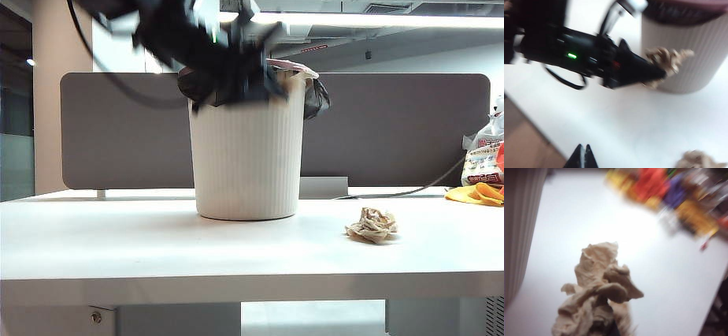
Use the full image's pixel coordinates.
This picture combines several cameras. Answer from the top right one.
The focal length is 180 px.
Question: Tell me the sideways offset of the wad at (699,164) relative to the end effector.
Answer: right: 190 mm

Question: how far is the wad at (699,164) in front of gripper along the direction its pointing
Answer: approx. 149 mm

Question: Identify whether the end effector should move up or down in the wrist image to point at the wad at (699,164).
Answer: down

